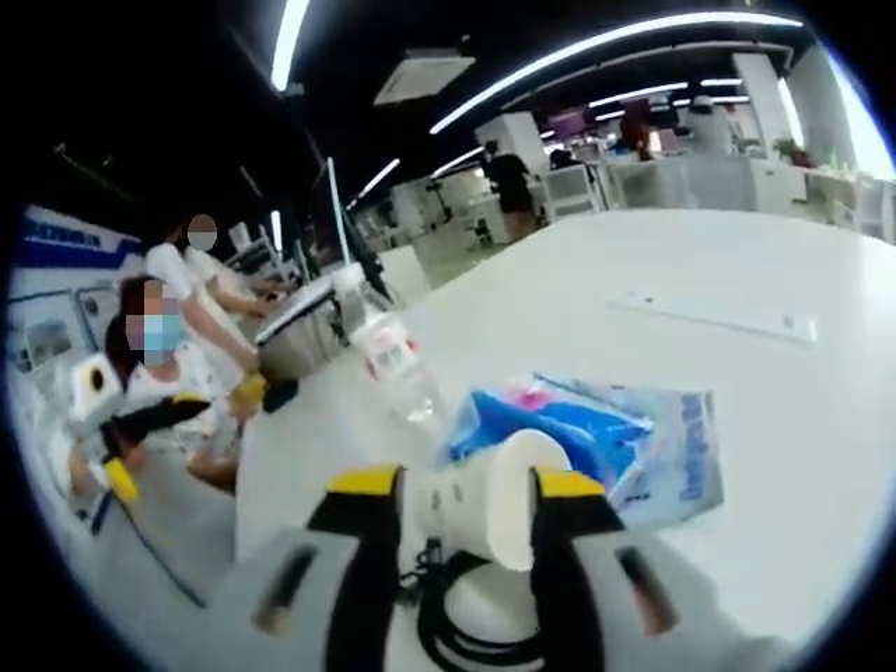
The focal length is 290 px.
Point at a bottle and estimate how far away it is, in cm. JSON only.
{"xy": [378, 335], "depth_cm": 26.4}
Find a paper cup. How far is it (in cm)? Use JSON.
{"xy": [478, 500], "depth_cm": 11.4}
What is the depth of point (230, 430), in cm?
62.5
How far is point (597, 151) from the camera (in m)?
2.565
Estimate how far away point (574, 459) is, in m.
0.165
